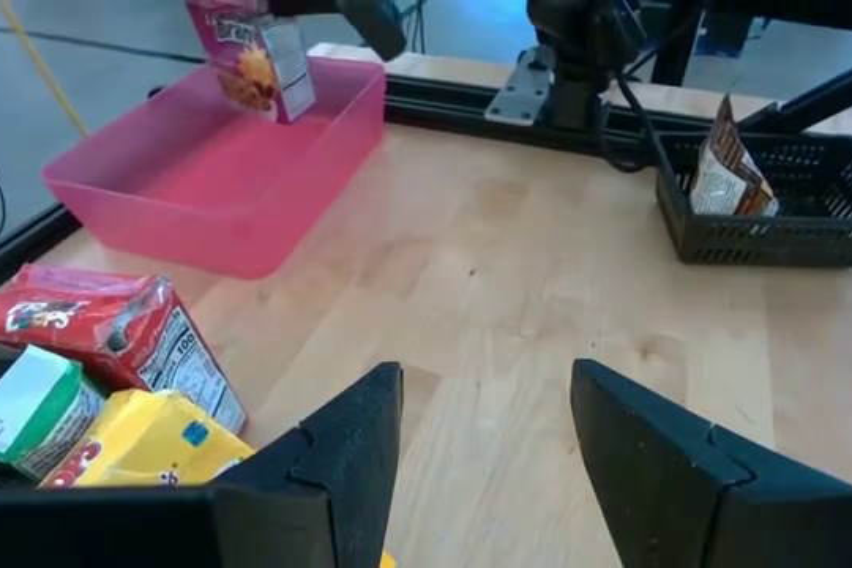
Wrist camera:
what correction lines the end effector up with the pink cereal box at <251, 40>? horizontal and vertical
In centimetres, please. Answer in a sentence.
You point straight at the pink cereal box at <251, 40> after moving 17.1 cm to the left and 10.8 cm up.
what correction lines the end effector up with the green-and-white carton at <30, 418>? horizontal and vertical
In centimetres, please. Answer in a sentence.
You point straight at the green-and-white carton at <30, 418> after moving 14.0 cm to the left and 3.9 cm down.
The gripper tips — how far from the brown packet at <728, 191>, in centimetres? Answer in a sentence.
Measured at the fingertips, my distance to the brown packet at <728, 191> is 31.6 cm.
How far is the pink cereal box at <251, 40> in front of your fingers, counting only the direction they point, in centimetres? Answer in a sentence.
The forward offset of the pink cereal box at <251, 40> from the gripper's fingertips along the gripper's pointing direction is 38.7 cm.
